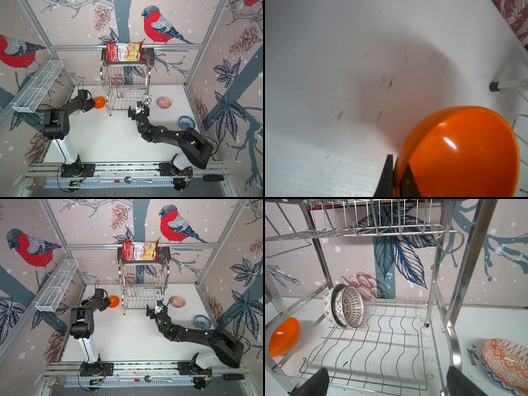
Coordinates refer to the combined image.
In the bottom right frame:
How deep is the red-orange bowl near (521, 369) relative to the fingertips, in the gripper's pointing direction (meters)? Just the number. 0.112
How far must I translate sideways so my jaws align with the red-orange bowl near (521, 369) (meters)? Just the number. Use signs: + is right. 0.298
